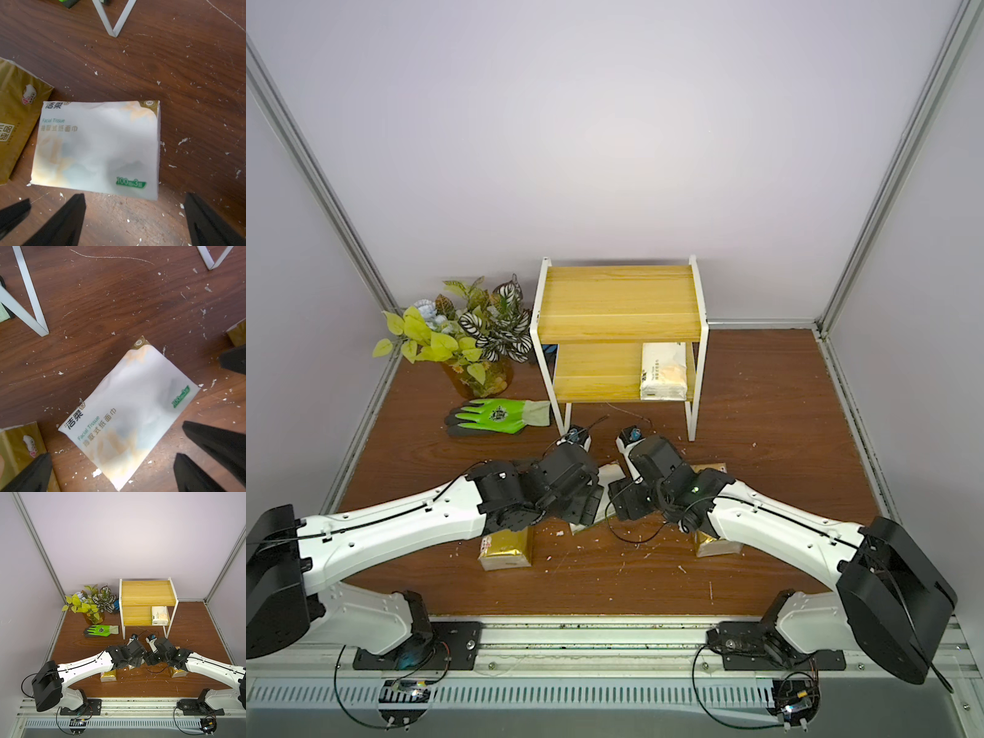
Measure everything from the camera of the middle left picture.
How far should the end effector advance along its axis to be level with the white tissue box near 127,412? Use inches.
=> 1.9 in.
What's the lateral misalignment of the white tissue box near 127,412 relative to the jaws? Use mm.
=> 19 mm to the right.
